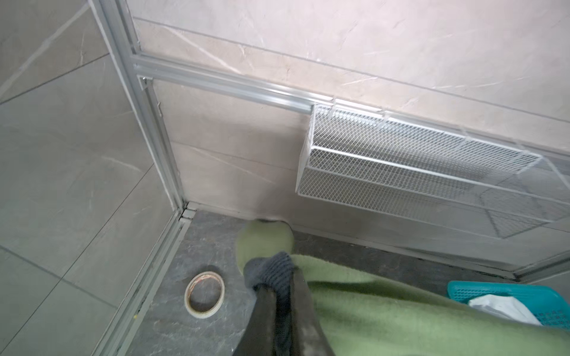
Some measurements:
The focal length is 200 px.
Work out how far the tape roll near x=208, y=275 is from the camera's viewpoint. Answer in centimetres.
Depth: 52.4cm.
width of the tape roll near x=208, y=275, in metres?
Maybe 0.095m.
